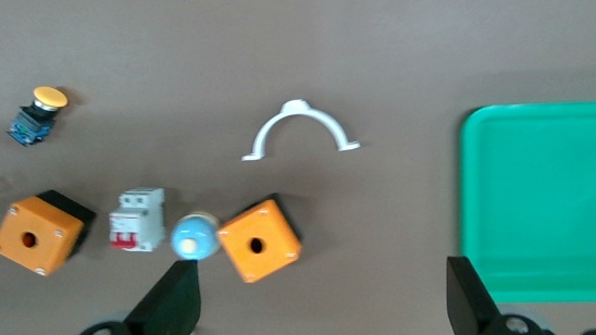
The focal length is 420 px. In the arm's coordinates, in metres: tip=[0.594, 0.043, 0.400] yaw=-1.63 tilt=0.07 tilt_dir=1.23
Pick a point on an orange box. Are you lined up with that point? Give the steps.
Orange box: pixel (259, 240)
Where the gripper would land: (358, 127)
Gap right in the image ~ -0.125 m
Gap up in the image ~ -0.137 m
Image right, in the arm's axes = (cos(yaw), sin(yaw)) = (cos(-1.63), sin(-1.63)) = (-0.059, -0.998)
Image up, in the arm's axes = (-sin(yaw), cos(yaw)) = (0.998, -0.059)
Move = gap right * image right + gap up * image up = -0.125 * (-0.059, -0.998) + (-0.137) * (0.998, -0.059) = (-0.129, 0.133) m
Goal = tip + move = (0.594, 0.043) + (-0.129, 0.133) = (0.465, 0.176) m
Length of the move = sqrt((-0.129)**2 + 0.133**2) = 0.185 m
Lined up (within 0.02 m)? 0.185 >= 0.02, so no
